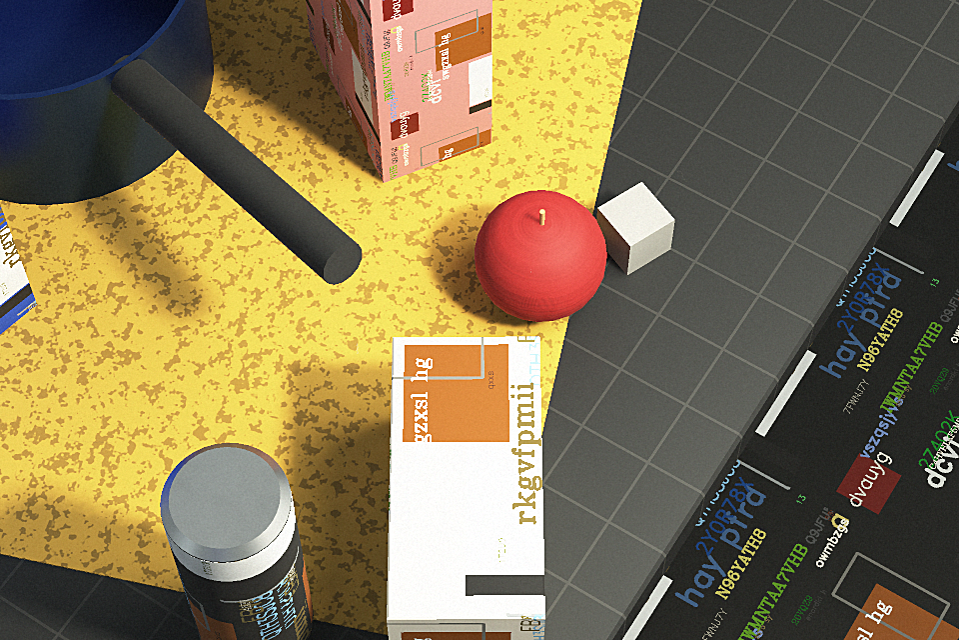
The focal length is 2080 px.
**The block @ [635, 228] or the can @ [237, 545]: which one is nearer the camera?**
can

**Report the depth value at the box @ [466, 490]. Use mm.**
898

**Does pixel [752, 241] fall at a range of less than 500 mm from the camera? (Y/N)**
N.

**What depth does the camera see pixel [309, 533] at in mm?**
974

